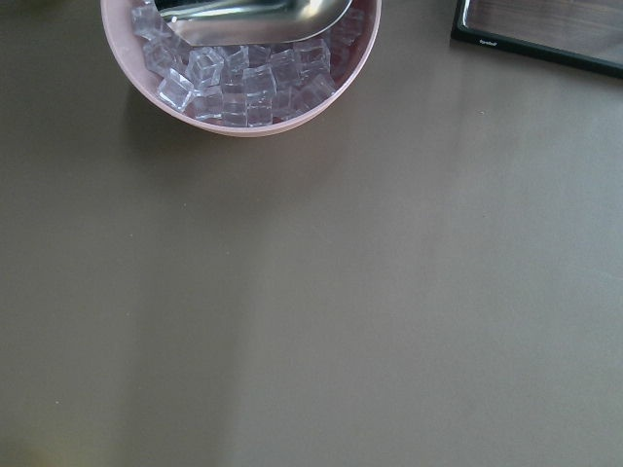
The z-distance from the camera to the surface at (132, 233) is 0.400 m.
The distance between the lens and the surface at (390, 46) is 0.423 m.
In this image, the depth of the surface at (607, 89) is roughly 0.428 m.
